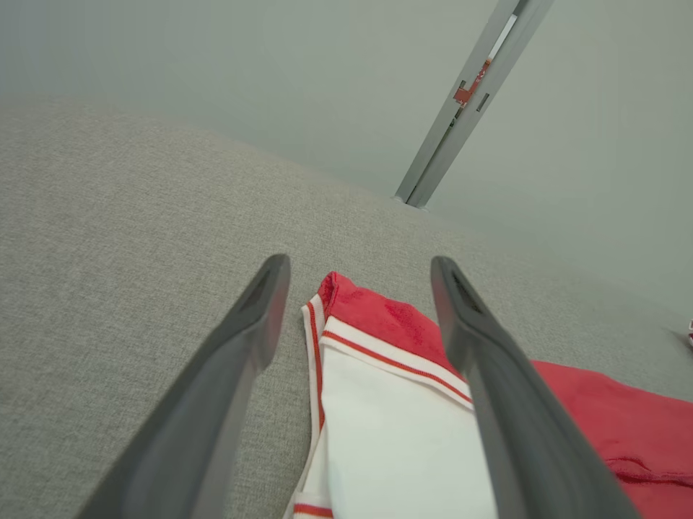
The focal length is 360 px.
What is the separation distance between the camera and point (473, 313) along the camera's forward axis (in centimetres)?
8.0

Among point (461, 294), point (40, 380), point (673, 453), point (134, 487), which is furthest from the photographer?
point (673, 453)

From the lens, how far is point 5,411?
148mm

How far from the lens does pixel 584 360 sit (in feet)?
1.067

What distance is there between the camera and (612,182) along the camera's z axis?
72.4 cm

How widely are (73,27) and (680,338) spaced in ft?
3.629

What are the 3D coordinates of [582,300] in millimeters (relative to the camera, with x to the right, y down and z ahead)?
(293, 50, 429)

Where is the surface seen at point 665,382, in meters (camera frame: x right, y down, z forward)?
(0.338, 0.131, 0.358)

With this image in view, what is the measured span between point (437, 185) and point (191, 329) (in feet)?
2.140

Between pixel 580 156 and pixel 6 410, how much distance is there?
34.55 inches

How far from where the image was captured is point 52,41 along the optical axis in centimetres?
60.8

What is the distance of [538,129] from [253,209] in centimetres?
62.0

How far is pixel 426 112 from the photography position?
2.170ft

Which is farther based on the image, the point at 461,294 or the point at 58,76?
the point at 58,76

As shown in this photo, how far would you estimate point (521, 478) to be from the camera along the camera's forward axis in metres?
0.056

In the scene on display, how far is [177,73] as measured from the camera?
24.99 inches

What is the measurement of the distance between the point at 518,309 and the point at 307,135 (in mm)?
525

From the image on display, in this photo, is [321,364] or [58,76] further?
[58,76]

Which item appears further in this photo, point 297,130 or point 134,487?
point 297,130

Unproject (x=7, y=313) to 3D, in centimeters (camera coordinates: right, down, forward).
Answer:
(-17.4, 2.8, 17.5)

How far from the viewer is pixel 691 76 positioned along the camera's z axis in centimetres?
59.0

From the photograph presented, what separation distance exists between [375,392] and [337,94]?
0.587 meters

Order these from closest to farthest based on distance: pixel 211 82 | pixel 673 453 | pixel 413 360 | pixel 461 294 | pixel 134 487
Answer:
pixel 134 487 < pixel 461 294 < pixel 413 360 < pixel 673 453 < pixel 211 82
